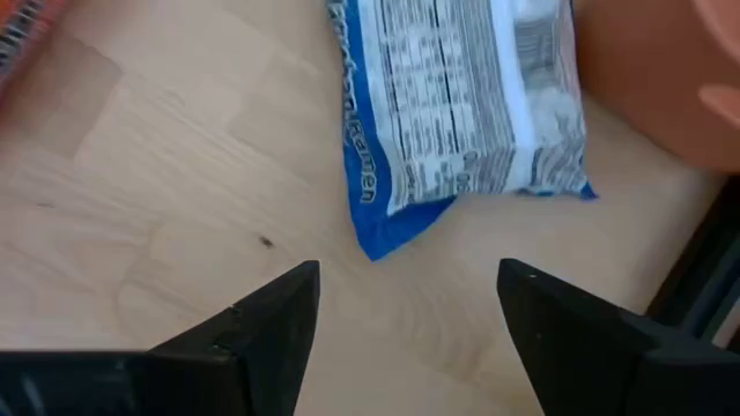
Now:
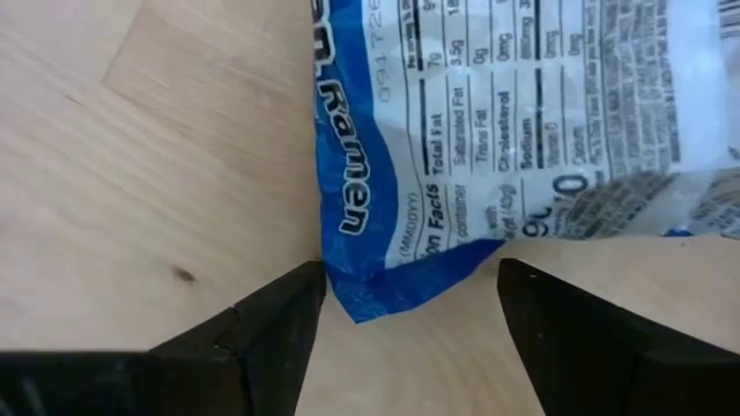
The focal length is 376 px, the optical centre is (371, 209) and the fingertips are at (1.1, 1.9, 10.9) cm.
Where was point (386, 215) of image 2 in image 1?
[386, 187]
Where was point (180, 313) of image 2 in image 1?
[261, 266]
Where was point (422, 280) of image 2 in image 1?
[407, 225]
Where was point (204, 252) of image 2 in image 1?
[278, 227]
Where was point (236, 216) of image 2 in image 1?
[298, 205]
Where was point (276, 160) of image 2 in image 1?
[323, 172]
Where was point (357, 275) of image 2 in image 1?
[371, 228]
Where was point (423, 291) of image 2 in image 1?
[409, 232]
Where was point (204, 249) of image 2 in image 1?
[278, 225]
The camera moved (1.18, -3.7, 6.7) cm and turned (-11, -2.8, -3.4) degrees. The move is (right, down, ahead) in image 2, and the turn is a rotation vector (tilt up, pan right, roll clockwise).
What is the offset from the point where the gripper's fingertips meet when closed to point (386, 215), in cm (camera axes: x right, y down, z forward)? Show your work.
In image 1: (386, 187)
Lens distortion: small
With the camera's turn undone = (386, 187) rotated by (11, 2.8, 3.4) degrees = (409, 114)
Disparity in y = 114 − 215 = -101 px
Pixels from centre = 114 − 209 = -95 px
Depth = (focal length × move down − pixels from centre × move ahead) ÷ disparity = (376 × (-3.7) − (-95) × 6.7) ÷ (-101) = (-1391.2 − (-636.5)) ÷ (-101) = -754.7 ÷ (-101) = 7.5 cm
Right of the camera = (x − centre x) × depth ÷ focal length = (386 − 371) × 7.5 ÷ 376 = 0.3 cm
Down from the camera = (y − centre y) × depth ÷ focal length = (215 − 209) × 7.5 ÷ 376 = 0.1 cm
From the fingertips = (right, down, depth) − fingertips = (0.3, 0.1, 7.5) − (1.1, 1.9, 10.9) = (-0.8, -1.8, -3.4) cm
Would closing now pinch that exact spot? no
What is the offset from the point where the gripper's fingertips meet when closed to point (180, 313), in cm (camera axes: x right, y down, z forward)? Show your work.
In image 1: (261, 266)
Lens distortion: small
With the camera's turn undone = (261, 266) rotated by (11, 2.8, 3.4) degrees = (281, 187)
Disparity in y = 187 − 313 = -126 px
Pixels from centre = 187 − 209 = -22 px
Depth = (focal length × move down − pixels from centre × move ahead) ÷ disparity = (376 × (-3.7) − (-22) × 6.7) ÷ (-126) = (-1391.2 − (-147.4)) ÷ (-126) = -1243.8 ÷ (-126) = 9.9 cm
Right of the camera = (x − centre x) × depth ÷ focal length = (180 − 371) × 9.9 ÷ 376 = -5.0 cm
Down from the camera = (y − centre y) × depth ÷ focal length = (313 − 209) × 9.9 ÷ 376 = 2.7 cm
From the fingertips = (right, down, depth) − fingertips = (-5.0, 2.7, 9.9) − (1.1, 1.9, 10.9) = (-6.1, 0.8, -1.0) cm
Would closing now pinch that exact spot? no
